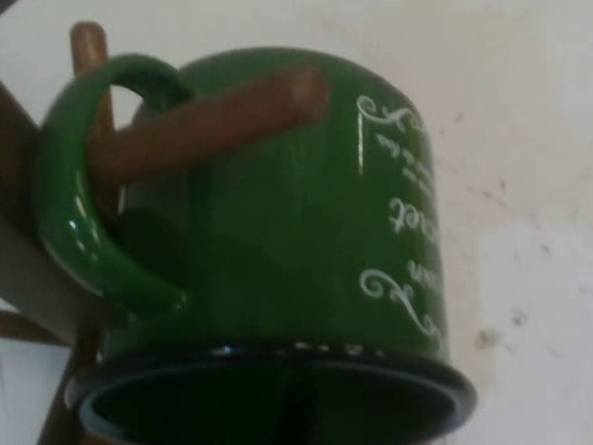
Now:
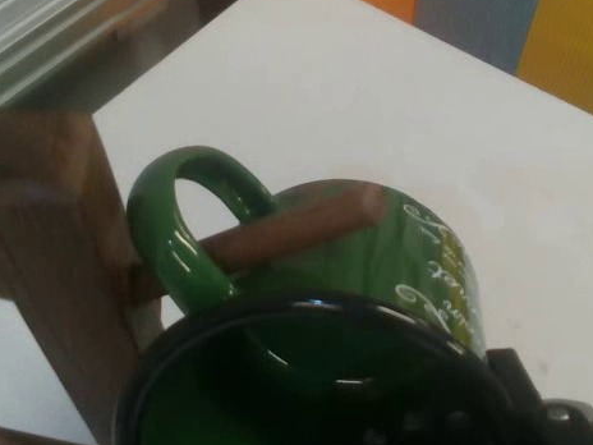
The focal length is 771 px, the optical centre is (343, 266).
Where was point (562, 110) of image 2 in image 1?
out of view
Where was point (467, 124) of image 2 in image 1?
out of view
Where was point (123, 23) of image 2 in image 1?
out of view
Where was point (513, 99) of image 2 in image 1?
out of view
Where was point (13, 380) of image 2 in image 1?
hidden
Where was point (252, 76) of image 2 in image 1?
out of view
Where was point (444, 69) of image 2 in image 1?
out of view
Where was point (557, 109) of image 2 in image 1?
out of view
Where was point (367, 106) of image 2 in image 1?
out of view
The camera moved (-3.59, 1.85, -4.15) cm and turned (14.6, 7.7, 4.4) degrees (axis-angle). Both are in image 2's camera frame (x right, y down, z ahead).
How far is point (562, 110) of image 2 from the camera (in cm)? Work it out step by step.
Same point in image 1: out of view, so can't triangulate
Estimated depth ≈ 60.4 cm
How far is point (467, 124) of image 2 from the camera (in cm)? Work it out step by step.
Same point in image 1: out of view, so can't triangulate
Estimated depth ≈ 58.9 cm
